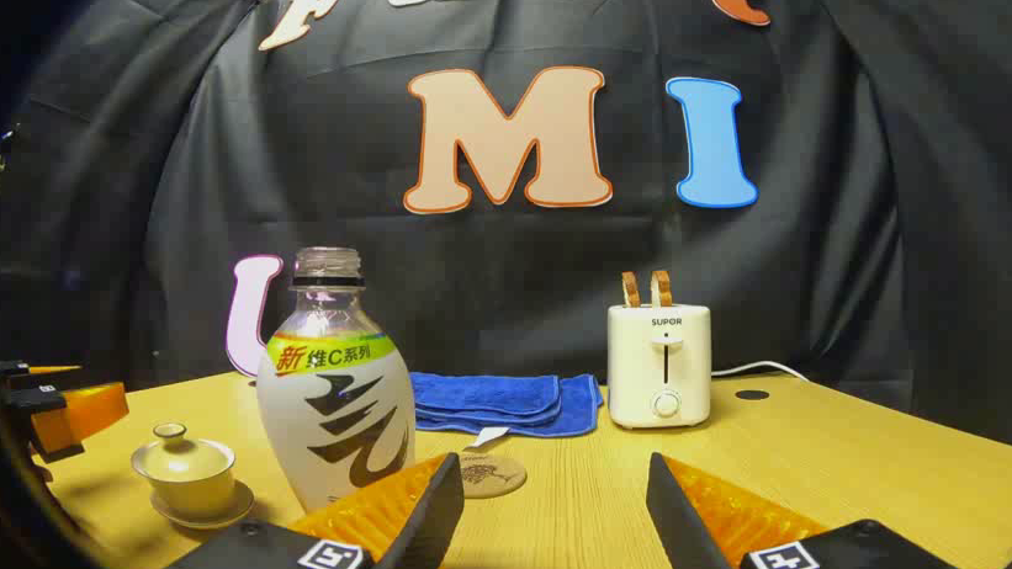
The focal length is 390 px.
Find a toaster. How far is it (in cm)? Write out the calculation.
Location: (660, 363)
Opposite edges: (608, 365), (710, 365)
Size in the image = 710 - 608 = 102 px
Physical size ≈ 11.6 cm
Depth = focal length × physical size / size in the image = 390 × 11.6 / 102 = 44.4 cm
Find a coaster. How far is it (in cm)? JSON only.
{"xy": [493, 473], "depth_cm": 31.7}
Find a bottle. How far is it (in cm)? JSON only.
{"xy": [337, 393], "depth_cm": 12.0}
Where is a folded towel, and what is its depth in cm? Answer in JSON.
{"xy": [503, 403], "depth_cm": 48.5}
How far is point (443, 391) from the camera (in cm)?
53.9
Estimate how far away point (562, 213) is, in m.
0.625
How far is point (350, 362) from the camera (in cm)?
12.7
